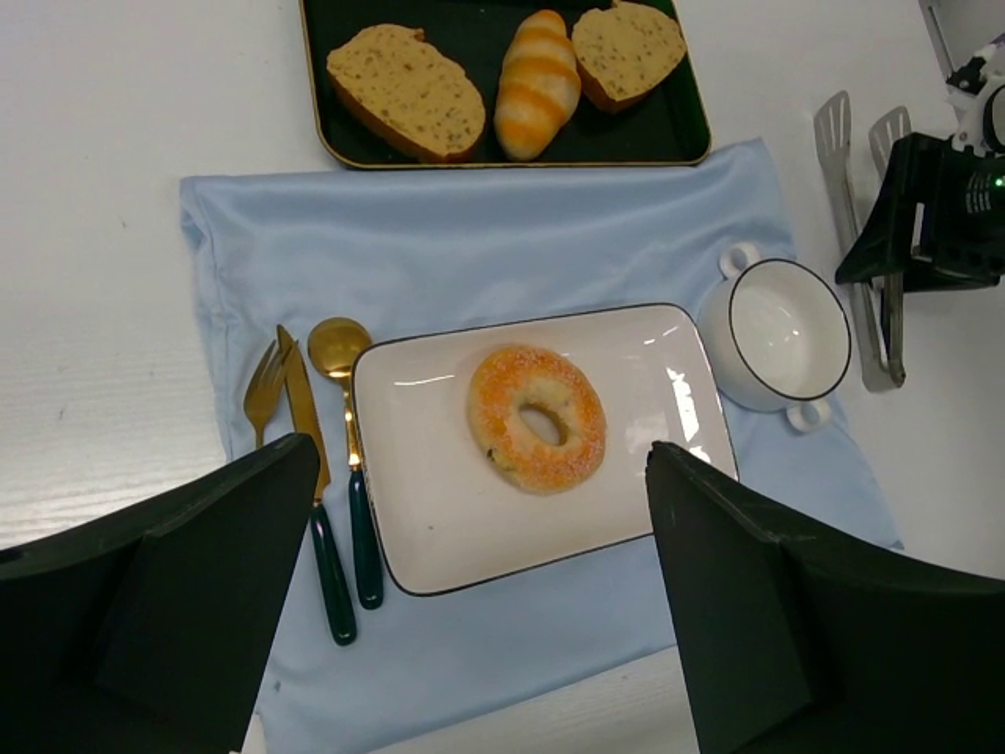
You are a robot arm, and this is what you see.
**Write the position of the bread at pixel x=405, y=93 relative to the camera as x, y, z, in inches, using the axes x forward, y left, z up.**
(16.8, 2.6, 7.9)

